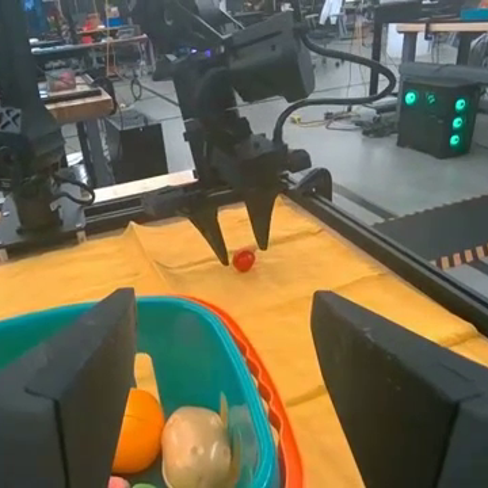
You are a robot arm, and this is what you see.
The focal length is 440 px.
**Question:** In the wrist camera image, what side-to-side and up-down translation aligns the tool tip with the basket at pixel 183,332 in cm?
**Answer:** 1.3 centimetres to the left, then 10.5 centimetres down

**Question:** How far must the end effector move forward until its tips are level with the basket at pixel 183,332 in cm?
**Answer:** ~15.8 centimetres

